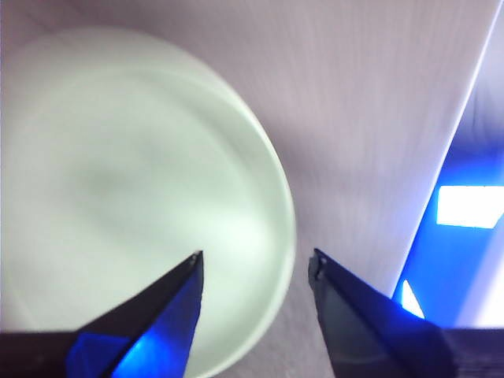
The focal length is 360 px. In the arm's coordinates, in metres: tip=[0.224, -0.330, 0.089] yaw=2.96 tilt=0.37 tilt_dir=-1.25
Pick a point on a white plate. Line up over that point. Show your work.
White plate: at (138, 163)
Spot straight below the gripper: (282, 230)
Gap right in the image ≈ -0.088 m
Gap up in the image ≈ 0.040 m
Image right, in the arm's axes = (cos(yaw), sin(yaw)) = (cos(2.96), sin(2.96)) = (-0.984, 0.181)
Image up, in the arm's axes = (-sin(yaw), cos(yaw)) = (-0.181, -0.984)
Move = gap right × image right + gap up × image up = -0.088 × (-0.984, 0.181) + 0.040 × (-0.181, -0.984) = (0.079, -0.055) m
Goal = tip + move = (0.224, -0.330) + (0.079, -0.055) = (0.303, -0.385) m
Distance to move = √(0.079² + (-0.055)²) = 0.096 m
Lined up before the move (within 0.02 m)? 0.096 ≥ 0.02, so no
